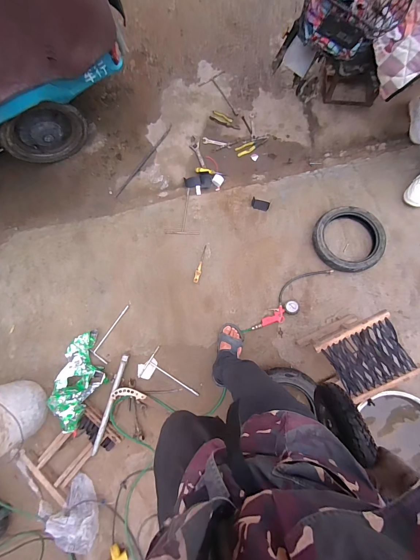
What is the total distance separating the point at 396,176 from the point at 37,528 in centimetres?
242.6

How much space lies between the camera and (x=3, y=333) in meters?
1.371

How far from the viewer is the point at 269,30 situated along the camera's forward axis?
5.137 feet

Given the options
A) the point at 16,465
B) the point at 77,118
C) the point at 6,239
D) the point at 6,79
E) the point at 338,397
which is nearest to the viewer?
the point at 338,397

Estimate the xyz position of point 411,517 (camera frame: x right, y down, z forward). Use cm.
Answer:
(15.6, 18.5, 20.9)

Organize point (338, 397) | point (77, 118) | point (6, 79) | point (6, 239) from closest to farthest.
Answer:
point (338, 397) → point (6, 79) → point (77, 118) → point (6, 239)

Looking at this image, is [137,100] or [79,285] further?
[137,100]

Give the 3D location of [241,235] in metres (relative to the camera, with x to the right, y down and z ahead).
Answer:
(0.168, -0.236, 1.428)

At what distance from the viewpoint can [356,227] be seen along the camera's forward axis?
1412 mm

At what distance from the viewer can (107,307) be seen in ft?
4.492

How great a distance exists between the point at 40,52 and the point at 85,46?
173mm

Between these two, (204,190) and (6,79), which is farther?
(204,190)

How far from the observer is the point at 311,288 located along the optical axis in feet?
4.415

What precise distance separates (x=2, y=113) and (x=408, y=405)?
2119 mm

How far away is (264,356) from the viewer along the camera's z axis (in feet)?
4.228

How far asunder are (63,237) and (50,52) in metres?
0.827

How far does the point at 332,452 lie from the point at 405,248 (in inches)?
50.99

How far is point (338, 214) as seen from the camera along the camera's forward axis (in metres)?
1.379

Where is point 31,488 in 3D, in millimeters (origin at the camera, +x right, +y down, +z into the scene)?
(-800, 934, 1206)

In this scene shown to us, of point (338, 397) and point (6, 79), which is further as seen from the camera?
point (6, 79)

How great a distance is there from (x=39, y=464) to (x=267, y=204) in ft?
5.424

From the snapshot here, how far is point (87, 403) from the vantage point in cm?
122.7

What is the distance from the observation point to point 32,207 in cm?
158.6
